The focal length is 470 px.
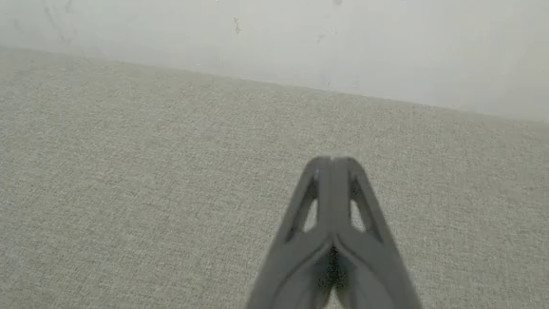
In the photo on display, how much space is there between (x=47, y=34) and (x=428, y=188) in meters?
0.59

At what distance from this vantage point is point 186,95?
438mm

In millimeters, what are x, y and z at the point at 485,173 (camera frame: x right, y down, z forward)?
(161, 14, 337)

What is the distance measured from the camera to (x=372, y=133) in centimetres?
38.1

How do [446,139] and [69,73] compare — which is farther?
[69,73]

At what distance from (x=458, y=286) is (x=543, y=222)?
92mm

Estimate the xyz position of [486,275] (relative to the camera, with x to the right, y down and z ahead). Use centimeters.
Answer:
(12.4, 7.1, 26.1)

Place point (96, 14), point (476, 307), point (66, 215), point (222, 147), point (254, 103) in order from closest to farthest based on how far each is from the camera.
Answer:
point (476, 307)
point (66, 215)
point (222, 147)
point (254, 103)
point (96, 14)

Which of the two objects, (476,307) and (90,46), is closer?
(476,307)

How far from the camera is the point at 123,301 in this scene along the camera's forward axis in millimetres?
251

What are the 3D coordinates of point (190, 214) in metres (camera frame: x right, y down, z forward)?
(-0.051, 0.037, 0.301)

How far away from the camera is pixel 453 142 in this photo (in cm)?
37.1

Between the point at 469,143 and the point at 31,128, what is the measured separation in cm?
34.7

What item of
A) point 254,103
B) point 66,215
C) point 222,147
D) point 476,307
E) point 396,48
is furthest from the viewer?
point 396,48

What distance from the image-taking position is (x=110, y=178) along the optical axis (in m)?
0.33

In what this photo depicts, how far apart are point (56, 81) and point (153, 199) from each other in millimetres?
213

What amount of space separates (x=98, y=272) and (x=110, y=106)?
18.6 cm

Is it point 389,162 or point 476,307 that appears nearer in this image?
point 476,307

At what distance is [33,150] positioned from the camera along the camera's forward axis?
14.16 inches

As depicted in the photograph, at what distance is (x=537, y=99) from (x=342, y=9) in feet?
0.84

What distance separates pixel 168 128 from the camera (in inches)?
15.10

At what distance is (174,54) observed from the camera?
2.110 ft

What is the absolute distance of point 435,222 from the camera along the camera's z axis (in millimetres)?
294
